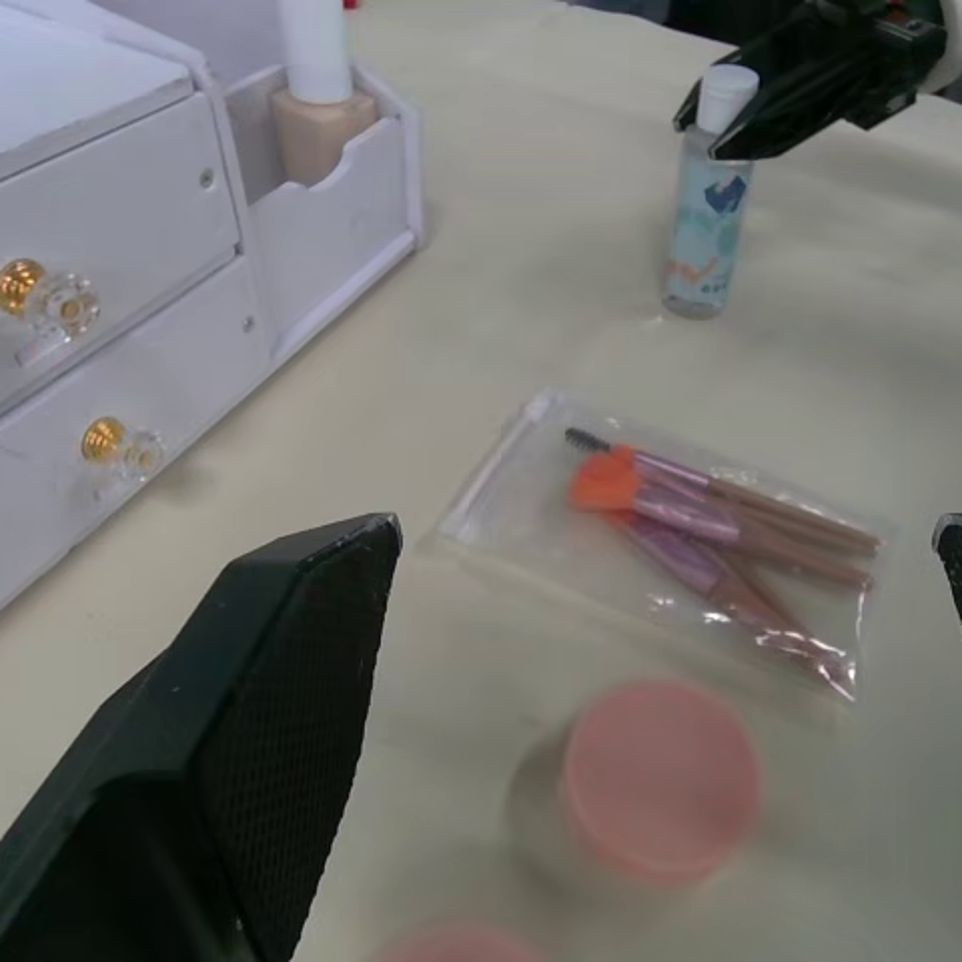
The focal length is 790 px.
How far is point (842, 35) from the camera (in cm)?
33.3
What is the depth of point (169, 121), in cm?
22.1
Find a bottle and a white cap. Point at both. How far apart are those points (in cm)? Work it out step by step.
Bottle: pixel (710, 185), depth ≈ 34.7 cm
White cap: pixel (728, 85), depth ≈ 32.6 cm
Difference across the image ≈ 3.5 cm
Depth difference = 34.7 − 32.6 = 2.1 cm
Straight-line distance = √(difference across the image² + depth difference²) = √(3.5² + 2.1²) = 4.1 cm
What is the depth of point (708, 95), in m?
0.330
